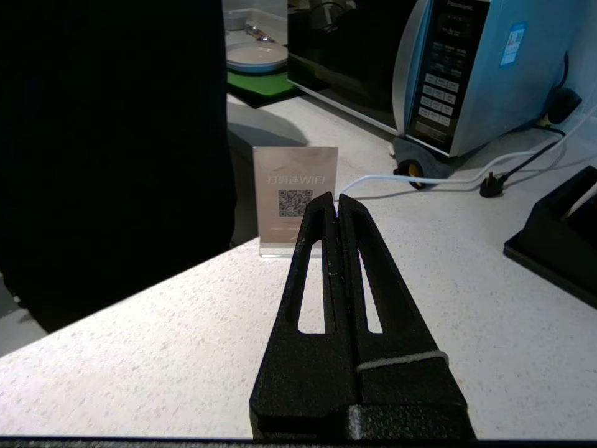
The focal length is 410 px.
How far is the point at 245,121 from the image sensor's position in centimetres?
89.9

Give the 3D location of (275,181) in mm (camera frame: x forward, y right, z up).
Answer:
(510, -28, 53)

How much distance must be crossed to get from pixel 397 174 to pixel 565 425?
0.441m

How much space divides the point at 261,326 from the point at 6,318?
1132mm

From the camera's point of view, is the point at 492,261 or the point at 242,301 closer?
the point at 242,301

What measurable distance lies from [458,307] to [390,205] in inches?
8.31

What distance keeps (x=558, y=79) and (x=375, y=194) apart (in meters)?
0.496

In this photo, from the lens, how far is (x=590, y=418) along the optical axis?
38.5 cm

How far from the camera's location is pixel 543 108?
2.783ft

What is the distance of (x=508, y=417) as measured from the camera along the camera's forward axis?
384 mm

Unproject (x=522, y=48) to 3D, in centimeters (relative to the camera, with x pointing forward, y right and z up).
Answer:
(66.5, 37.2, 29.1)

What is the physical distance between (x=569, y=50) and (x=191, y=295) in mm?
847

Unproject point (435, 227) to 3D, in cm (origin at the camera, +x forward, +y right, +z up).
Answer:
(60.4, 20.6, -0.5)

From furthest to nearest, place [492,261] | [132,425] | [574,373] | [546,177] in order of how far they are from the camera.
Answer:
[546,177], [492,261], [574,373], [132,425]

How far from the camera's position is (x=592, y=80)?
2.588 ft

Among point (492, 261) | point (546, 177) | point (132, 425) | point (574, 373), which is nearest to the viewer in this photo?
point (132, 425)

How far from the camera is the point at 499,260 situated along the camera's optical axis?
551 millimetres

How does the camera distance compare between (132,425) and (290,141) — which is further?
(290,141)

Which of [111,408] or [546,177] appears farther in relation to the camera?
[546,177]

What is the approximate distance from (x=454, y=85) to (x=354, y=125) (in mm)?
263

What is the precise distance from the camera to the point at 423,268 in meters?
0.538

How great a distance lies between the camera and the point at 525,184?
69.8cm

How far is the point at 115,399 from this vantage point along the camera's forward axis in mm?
393
